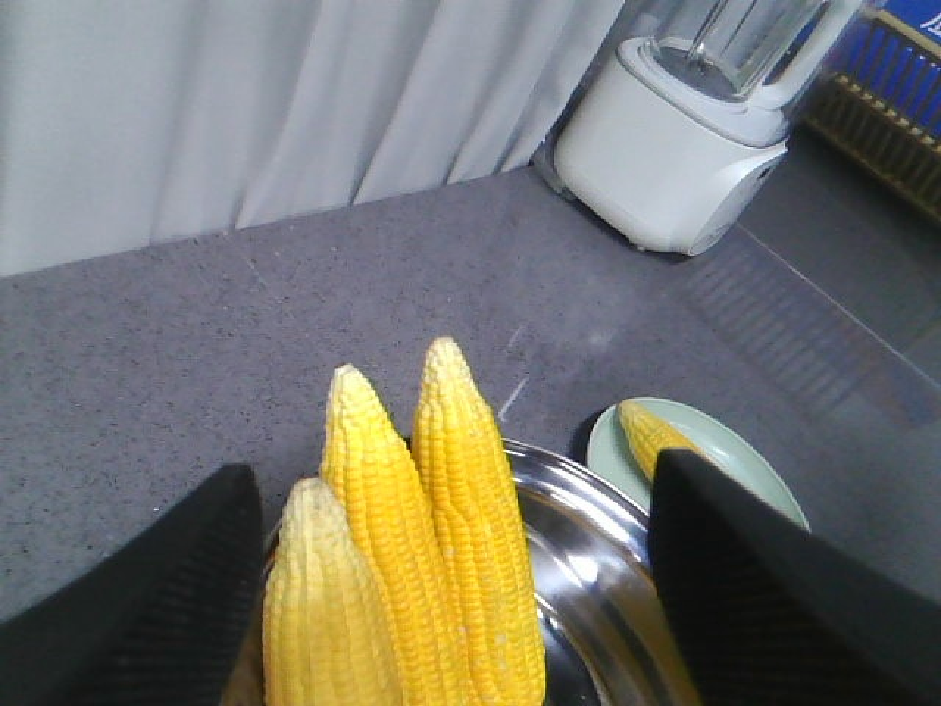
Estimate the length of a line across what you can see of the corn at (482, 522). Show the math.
Actual size ≈ 4.0 cm
Edges: (437, 535), (519, 513)
Size in pixels = sqrt((519 - 437)^2 + (535 - 513)^2) = 85 px
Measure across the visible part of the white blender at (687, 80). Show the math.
Actual size ≈ 20.3 cm
Edges: (628, 41), (786, 147)
Size in pixels = sqrt((786 - 628)^2 + (147 - 41)^2) = 190 px
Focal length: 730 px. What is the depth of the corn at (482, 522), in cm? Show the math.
Distance = focal length * actual size / size in pixels = 730 * 4.0 / 85 = 34.4 cm
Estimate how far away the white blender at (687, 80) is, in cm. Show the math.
Distance = focal length * actual size / size in pixels = 730 * 20.3 / 190 = 78.0 cm
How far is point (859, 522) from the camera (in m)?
0.67
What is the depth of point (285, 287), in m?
0.60
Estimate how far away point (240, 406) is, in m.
0.50
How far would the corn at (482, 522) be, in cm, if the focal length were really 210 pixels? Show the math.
Distance = focal length * actual size / size in pixels = 210 * 4.0 / 85 = 9.9 cm
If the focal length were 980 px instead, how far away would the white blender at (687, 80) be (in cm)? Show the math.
Distance = focal length * actual size / size in pixels = 980 * 20.3 / 190 = 104.7 cm
